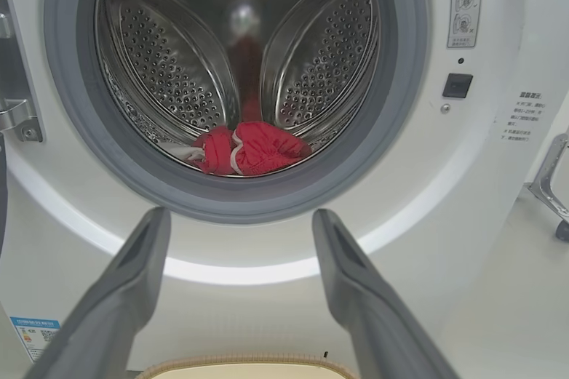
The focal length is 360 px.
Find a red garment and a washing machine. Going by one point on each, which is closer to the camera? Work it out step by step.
Red garment: pixel (252, 150), depth ≈ 41.9 cm
Washing machine: pixel (68, 33), depth ≈ 29.6 cm
Compare the depths: 29.6 < 41.9
Closer: washing machine
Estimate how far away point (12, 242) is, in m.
0.381
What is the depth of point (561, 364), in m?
0.571
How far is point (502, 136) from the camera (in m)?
0.313
